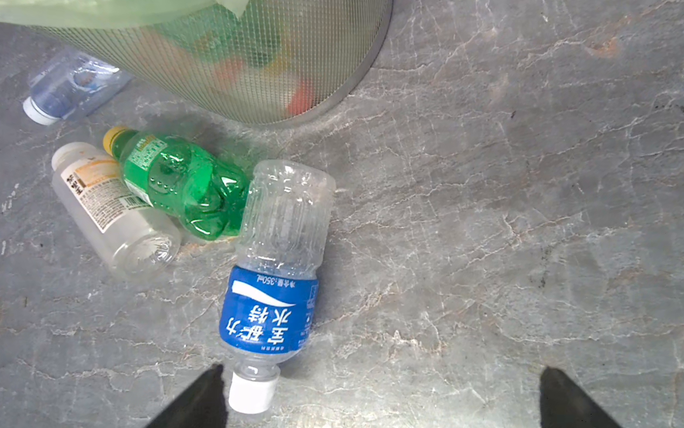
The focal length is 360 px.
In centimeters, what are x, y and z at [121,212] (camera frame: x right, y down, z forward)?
(-18.3, -0.4, 33.1)

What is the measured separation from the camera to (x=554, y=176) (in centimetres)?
24.0

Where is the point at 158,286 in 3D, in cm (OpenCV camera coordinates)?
(-17.1, 6.2, 37.5)

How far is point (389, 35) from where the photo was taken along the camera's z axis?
30.5cm

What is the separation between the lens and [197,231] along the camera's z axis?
304mm

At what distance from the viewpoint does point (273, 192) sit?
0.848 ft

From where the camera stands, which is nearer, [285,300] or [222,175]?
[285,300]

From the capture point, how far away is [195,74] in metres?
0.23

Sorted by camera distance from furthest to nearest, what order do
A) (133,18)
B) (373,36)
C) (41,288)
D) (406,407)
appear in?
1. (41,288)
2. (373,36)
3. (406,407)
4. (133,18)

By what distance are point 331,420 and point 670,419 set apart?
0.714ft

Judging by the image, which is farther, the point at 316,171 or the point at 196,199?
the point at 196,199

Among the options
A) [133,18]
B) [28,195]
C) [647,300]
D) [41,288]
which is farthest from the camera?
[28,195]

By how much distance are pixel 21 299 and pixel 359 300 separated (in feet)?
1.31

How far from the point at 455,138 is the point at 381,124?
0.207ft

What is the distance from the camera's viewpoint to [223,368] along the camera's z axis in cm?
32.7

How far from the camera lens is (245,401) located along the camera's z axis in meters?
0.27

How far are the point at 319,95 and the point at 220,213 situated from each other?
0.390 ft

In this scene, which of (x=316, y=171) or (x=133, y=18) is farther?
(x=316, y=171)

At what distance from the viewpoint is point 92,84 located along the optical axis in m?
0.40

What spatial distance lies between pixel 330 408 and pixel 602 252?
0.721 ft

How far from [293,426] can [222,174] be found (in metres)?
0.19

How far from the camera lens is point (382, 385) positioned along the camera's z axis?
0.900 ft

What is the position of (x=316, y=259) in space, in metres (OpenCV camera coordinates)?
(-0.016, 0.030, 0.273)
